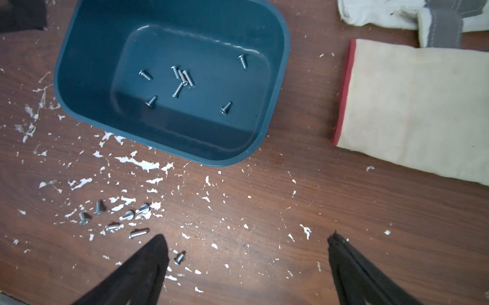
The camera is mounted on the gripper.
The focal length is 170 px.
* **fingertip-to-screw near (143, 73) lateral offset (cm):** left by 15.0
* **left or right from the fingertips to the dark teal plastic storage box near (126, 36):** left
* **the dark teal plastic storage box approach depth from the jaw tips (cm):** 22.6
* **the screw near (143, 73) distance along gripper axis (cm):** 20.3
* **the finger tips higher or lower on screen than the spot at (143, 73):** lower
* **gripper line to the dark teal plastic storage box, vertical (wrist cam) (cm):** up by 11.3
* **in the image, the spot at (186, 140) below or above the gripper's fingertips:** above
